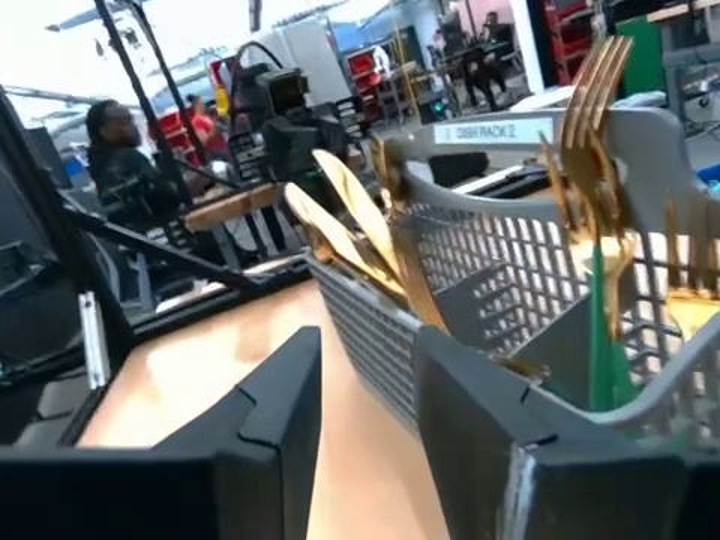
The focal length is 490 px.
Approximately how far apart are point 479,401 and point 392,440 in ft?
1.015

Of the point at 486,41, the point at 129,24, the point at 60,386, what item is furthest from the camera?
the point at 486,41

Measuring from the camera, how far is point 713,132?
3714 millimetres

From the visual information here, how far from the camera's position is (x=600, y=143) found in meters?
0.211

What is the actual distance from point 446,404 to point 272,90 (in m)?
0.558

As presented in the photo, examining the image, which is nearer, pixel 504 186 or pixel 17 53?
pixel 504 186

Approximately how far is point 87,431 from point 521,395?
64.2 cm

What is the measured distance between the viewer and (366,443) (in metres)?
0.369

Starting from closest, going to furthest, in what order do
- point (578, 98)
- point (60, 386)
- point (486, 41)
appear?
point (578, 98)
point (60, 386)
point (486, 41)

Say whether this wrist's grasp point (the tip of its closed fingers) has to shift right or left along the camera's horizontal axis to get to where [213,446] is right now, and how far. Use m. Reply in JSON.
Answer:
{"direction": "left", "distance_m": 0.019}

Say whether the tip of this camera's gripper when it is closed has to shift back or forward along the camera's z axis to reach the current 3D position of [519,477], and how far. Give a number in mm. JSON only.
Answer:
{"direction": "back", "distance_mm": 48}

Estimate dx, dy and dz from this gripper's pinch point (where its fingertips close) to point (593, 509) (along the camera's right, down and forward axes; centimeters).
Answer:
(2.1, 0.5, -6.1)

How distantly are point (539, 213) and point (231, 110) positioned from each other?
44.3cm

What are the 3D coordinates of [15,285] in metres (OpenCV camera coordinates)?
(-0.642, 0.029, 0.857)

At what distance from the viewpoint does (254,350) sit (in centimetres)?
63.8

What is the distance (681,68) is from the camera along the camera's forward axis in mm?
3784

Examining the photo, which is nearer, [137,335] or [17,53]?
[137,335]

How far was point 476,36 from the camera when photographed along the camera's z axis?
16.274 feet

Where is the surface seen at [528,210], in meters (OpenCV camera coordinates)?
(0.098, -0.035, 0.294)

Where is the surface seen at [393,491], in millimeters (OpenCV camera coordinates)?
(21, 144, 320)

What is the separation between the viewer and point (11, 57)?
3.810 m

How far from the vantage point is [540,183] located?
81.4 cm

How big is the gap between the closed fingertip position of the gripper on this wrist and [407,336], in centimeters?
16.9

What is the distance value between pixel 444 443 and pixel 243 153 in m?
0.544

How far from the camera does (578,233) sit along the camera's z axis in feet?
0.758
